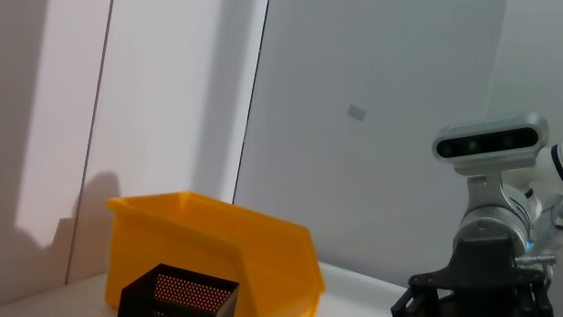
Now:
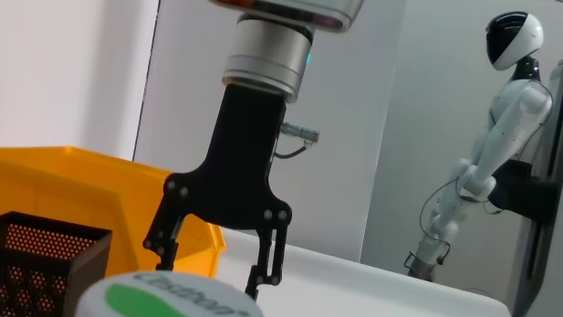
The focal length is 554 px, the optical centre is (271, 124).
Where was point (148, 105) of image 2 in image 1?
[248, 145]
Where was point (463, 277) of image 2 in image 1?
[559, 307]
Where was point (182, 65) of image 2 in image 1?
[279, 109]
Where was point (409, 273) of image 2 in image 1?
hidden
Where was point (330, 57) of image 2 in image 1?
[419, 102]
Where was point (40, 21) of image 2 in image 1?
[164, 83]
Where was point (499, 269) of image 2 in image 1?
out of view
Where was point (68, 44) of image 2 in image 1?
[185, 99]
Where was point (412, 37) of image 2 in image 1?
[503, 60]
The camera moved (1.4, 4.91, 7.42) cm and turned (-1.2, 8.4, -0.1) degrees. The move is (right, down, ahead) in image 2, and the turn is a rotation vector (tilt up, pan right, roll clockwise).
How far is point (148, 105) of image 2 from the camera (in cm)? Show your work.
Same point in image 1: (248, 145)
Lens distortion: small
Without the rotation = (248, 145) rotated by (1.2, -8.4, 0.1) degrees = (166, 134)
Disparity in y = 134 - 105 = 29 px
Pixels from centre = 134 - 124 = 10 px
Depth = (focal length · move down - pixels from centre · move ahead) / disparity = (554 · 4.91 - 10 · 7.42) / 29 = (2720.14 - 74.2) / 29 = 2645.94 / 29 = 91.2 cm
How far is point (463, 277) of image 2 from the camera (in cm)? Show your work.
Same point in image 1: (559, 307)
Lens distortion: small
Without the rotation = (559, 307) rotated by (1.2, -8.4, 0.1) degrees = (461, 284)
Disparity in y = 284 - 277 = 7 px, too small to triangulate
Depth ≈ 205.9 cm
